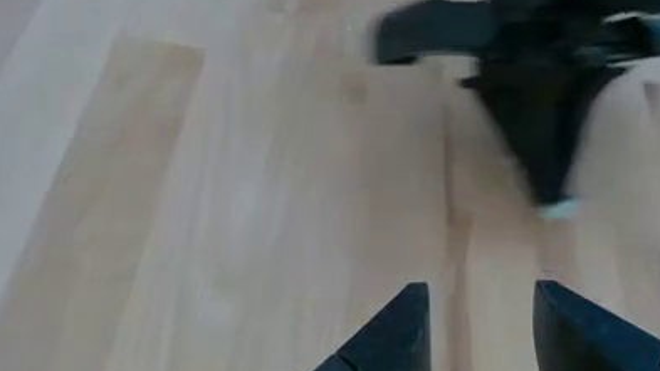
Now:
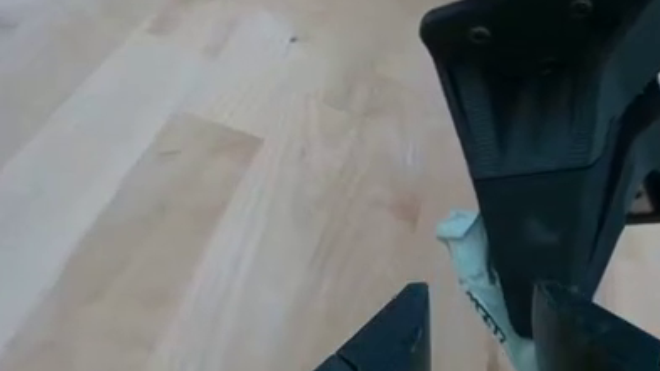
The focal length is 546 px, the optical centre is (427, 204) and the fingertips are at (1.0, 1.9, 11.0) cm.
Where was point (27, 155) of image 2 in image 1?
out of view
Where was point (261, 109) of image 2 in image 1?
[199, 22]
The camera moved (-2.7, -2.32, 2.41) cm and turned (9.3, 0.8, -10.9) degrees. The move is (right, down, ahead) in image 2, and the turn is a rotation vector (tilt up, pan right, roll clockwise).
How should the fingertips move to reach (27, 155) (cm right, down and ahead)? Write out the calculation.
In image 1: out of view, so can't triangulate
Estimated depth: about 24.0 cm
Right of the camera: about -17.8 cm
Down from the camera: about -2.2 cm
From the fingertips = (right, down, depth) - fingertips = (-17.8, -2.2, 24.0) - (1.0, 1.9, 11.0) = (-18.8, -4.1, 13.0) cm
Is that point where the fingertips would close? no
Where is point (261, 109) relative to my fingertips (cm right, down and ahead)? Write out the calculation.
In image 1: (199, 22)
Lens distortion: small
Corrected for the turn = (199, 22) rotated by (-9.3, -0.8, 10.9) degrees = (229, 77)
Disparity in x = 229 - 261 = -32 px
Pixels from centre = 229 - 427 = -198 px
Depth = (focal length * move right - pixels from centre * move ahead) / disparity = (546 * (-2.7) - (-198) * 2.41) / (-32) = (-1474.2 - (-477.18)) / (-32) = -997.02 / (-32) = 31.2 cm
Right of the camera = (x - centre x) * depth / focal length = (261 - 427) * 31.2 / 546 = -9.5 cm
Down from the camera = (y - centre y) * depth / focal length = (109 - 204) * 31.2 / 546 = -5.4 cm
From the fingertips = (right, down, depth) - fingertips = (-9.5, -5.4, 31.2) - (1.0, 1.9, 11.0) = (-10.5, -7.3, 20.2) cm
Is that point where the fingertips would close? no
